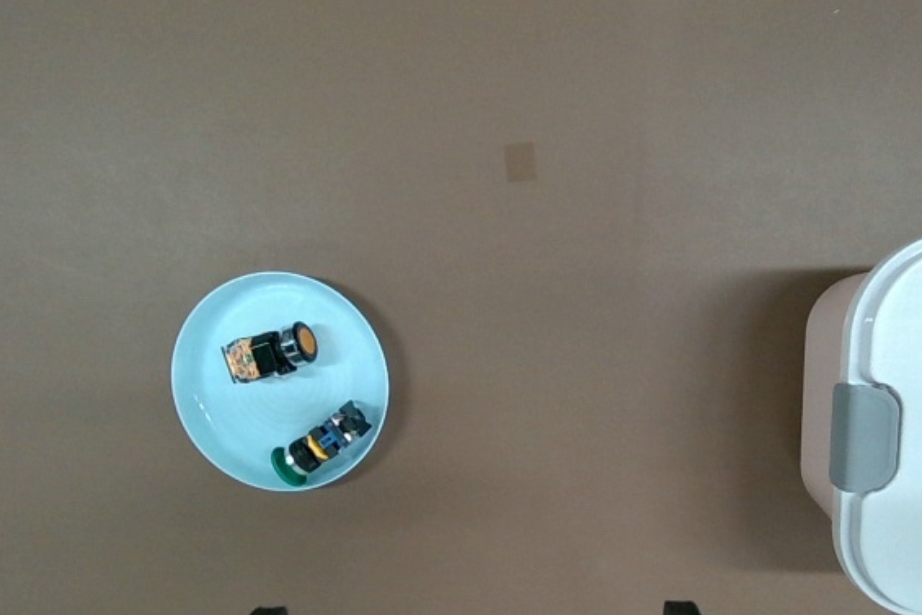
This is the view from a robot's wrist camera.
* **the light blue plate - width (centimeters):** 18
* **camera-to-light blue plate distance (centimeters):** 54
